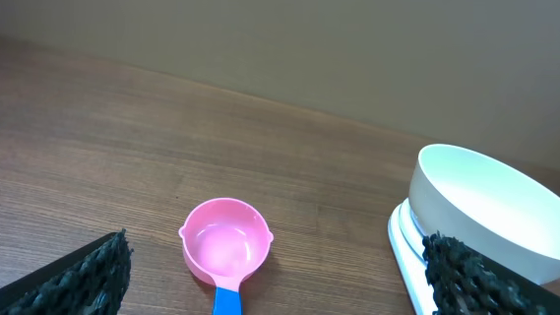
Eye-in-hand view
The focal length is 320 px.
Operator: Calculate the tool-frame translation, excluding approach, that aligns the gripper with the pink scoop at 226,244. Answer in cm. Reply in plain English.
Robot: To line the gripper up with the pink scoop at 226,244 in its own frame, it should move 5.3 centimeters left and 14.5 centimeters down.
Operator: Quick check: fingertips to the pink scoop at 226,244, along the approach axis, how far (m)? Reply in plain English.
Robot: The approach depth from the fingertips to the pink scoop at 226,244 is about 0.151 meters.
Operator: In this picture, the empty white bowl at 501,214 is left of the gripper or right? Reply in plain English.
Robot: The lateral correction needed for the empty white bowl at 501,214 is to the right.
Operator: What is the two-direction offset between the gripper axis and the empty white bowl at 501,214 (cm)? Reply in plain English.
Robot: To center the empty white bowl at 501,214 on the tool axis, the gripper moves 25.1 centimeters right and 16.8 centimeters down.
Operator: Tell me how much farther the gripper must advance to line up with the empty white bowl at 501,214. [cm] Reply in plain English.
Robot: Only counting the approach direction, the empty white bowl at 501,214 is forward of the fingertip plane by 22.1 centimeters.
